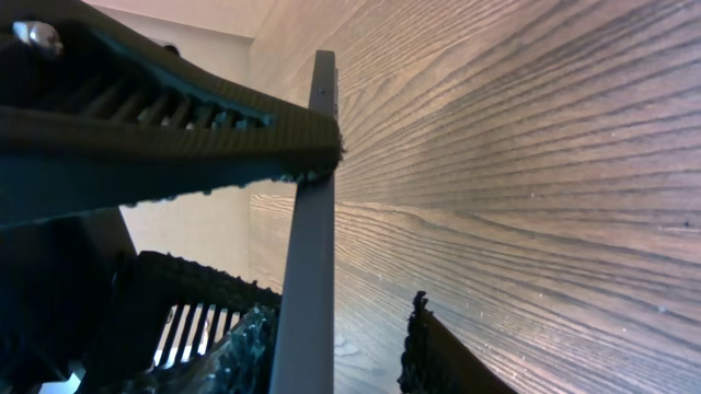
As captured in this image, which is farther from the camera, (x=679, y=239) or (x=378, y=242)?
(x=378, y=242)

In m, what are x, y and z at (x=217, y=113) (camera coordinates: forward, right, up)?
(0.079, -0.029, 0.018)

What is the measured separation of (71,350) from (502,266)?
0.215m

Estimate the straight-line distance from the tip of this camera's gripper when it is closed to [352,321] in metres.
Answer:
0.326

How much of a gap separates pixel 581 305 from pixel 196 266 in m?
0.187

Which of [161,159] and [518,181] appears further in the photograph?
[518,181]

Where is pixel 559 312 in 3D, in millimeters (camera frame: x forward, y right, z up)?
(190, 114, -63)

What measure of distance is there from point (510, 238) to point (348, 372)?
283mm

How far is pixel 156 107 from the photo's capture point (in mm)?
76

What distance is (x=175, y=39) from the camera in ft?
2.770

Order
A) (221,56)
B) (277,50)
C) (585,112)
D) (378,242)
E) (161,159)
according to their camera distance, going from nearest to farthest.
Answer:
(161,159) → (585,112) → (378,242) → (277,50) → (221,56)

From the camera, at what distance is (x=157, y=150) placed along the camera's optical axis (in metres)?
0.057

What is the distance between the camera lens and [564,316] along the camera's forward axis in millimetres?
188

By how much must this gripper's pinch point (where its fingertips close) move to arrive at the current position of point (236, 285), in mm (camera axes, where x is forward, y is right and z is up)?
(44, -43, 0)

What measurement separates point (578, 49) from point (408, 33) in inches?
6.06

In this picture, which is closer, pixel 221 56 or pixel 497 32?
pixel 497 32

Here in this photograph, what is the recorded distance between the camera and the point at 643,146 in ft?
0.511

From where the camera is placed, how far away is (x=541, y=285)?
0.652 ft

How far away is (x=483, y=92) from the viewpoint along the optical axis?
233 mm

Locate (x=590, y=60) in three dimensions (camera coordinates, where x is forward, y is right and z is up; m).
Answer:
(0.174, 0.121, 0.067)

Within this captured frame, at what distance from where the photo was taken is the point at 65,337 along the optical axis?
0.110m

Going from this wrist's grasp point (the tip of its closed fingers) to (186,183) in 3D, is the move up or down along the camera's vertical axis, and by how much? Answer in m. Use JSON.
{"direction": "up", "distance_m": 0.037}

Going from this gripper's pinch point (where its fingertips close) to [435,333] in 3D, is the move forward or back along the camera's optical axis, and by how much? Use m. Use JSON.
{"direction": "back", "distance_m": 0.019}

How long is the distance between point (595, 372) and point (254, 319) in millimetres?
182

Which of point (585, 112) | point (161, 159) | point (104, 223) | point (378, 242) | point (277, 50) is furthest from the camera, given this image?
point (277, 50)

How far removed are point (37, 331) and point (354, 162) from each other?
316mm

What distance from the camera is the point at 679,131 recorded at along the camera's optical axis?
0.145m
